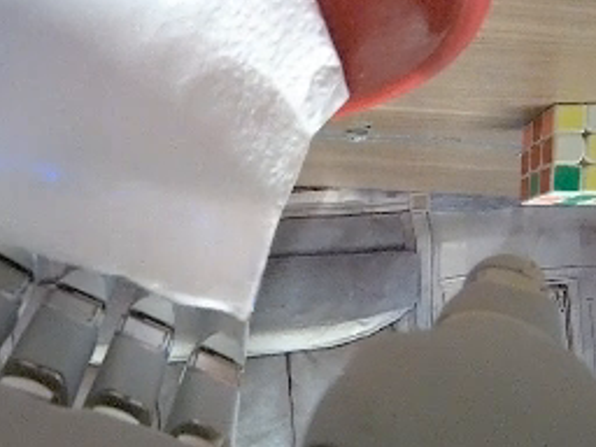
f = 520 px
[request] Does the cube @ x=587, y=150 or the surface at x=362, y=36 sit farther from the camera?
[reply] My answer is the cube @ x=587, y=150.
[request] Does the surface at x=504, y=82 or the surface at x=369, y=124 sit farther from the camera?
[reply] My answer is the surface at x=369, y=124.
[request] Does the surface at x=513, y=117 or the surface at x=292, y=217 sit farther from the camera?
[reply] My answer is the surface at x=292, y=217.
